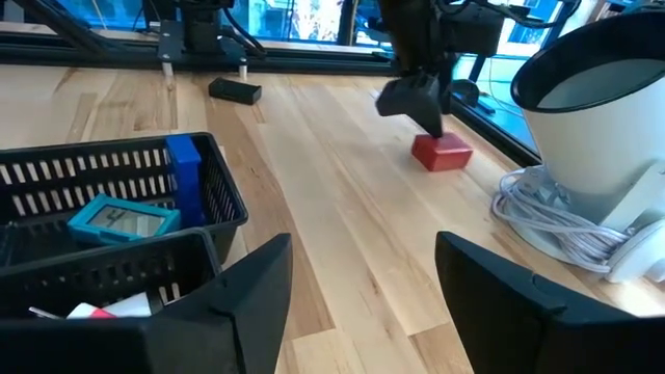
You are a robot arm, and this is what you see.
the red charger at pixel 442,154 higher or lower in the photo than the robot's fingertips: Higher.
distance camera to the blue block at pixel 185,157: 225 mm.
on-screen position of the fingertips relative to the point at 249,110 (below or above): Below.
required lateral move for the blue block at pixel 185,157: Left.
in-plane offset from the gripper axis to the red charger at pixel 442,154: Right: 105 mm; down: 43 mm.
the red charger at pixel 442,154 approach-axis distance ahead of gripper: 272 mm.
